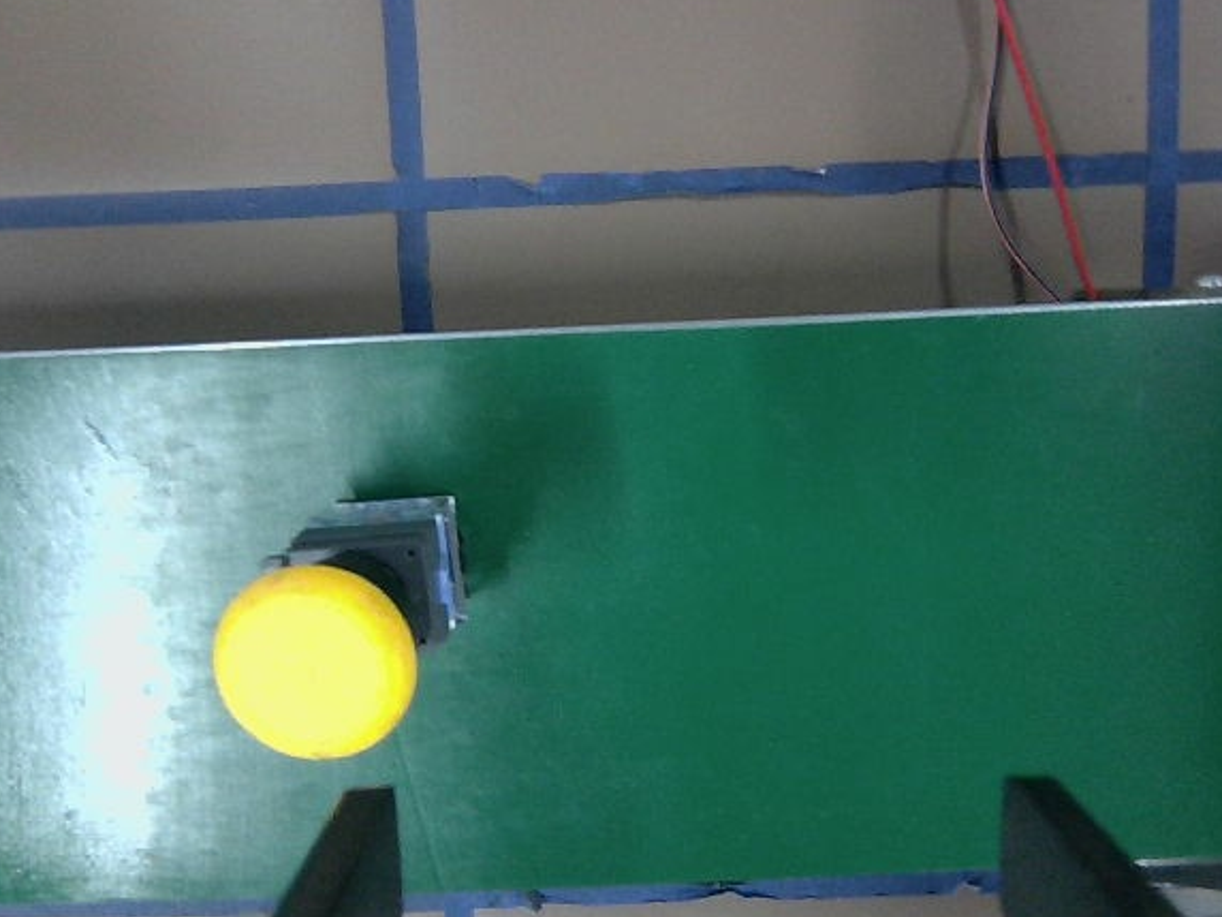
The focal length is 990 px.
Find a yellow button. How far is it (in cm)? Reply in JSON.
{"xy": [312, 653], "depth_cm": 20.2}
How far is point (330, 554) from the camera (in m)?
0.227
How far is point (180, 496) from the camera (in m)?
0.253
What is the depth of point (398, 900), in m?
0.145
